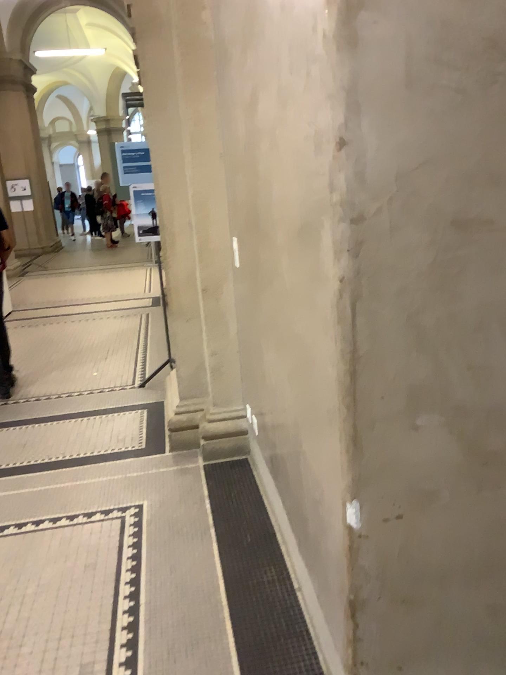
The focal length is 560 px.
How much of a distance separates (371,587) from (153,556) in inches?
49.3

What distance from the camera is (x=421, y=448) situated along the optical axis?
1266 mm

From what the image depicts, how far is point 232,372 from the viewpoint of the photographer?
10.2 ft

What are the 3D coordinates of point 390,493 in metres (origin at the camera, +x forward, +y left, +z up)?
(1.31, -0.32, -0.37)

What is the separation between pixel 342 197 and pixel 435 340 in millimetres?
359

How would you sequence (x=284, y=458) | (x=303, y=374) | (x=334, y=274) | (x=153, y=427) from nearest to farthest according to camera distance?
(x=334, y=274), (x=303, y=374), (x=284, y=458), (x=153, y=427)

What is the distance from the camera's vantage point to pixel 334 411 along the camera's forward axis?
1.30 m

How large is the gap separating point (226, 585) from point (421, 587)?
1012 millimetres

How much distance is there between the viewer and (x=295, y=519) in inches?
77.9

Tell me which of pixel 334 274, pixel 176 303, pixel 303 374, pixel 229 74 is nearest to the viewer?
pixel 334 274

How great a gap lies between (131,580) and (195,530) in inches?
14.9

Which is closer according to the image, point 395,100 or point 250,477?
point 395,100

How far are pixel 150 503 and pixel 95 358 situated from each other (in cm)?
245

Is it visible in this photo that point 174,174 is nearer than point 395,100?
No

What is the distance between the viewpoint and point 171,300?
3.23 metres

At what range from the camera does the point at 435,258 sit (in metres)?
1.14

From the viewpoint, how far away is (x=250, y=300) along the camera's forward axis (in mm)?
2410

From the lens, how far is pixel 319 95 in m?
1.17

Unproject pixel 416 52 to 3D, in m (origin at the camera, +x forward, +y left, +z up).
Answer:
(1.04, -0.30, 0.53)

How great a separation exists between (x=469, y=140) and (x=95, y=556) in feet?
7.09

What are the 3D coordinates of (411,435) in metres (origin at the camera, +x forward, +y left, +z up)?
(1.26, -0.35, -0.22)

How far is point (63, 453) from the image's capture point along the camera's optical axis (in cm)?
336
